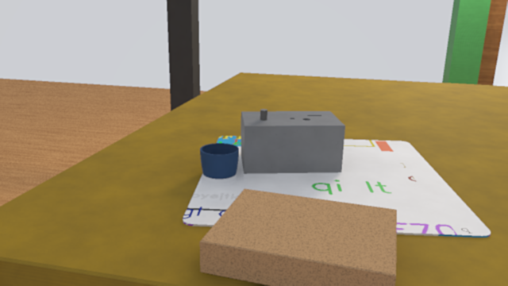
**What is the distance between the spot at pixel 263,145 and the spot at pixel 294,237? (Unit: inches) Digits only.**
7.6

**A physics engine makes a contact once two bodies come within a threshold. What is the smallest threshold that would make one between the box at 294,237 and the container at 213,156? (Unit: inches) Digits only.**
3.4

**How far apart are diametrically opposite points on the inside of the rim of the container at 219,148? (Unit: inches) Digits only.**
1.6

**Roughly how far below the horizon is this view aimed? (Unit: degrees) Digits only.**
17

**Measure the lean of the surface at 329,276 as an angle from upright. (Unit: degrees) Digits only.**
0

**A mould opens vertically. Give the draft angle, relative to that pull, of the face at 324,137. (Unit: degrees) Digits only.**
0

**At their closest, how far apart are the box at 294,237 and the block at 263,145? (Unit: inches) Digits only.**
4.0

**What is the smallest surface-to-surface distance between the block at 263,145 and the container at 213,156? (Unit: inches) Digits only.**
0.2

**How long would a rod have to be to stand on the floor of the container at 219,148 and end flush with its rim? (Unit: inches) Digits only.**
1.0

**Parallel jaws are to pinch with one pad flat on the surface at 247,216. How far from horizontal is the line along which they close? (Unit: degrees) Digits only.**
90

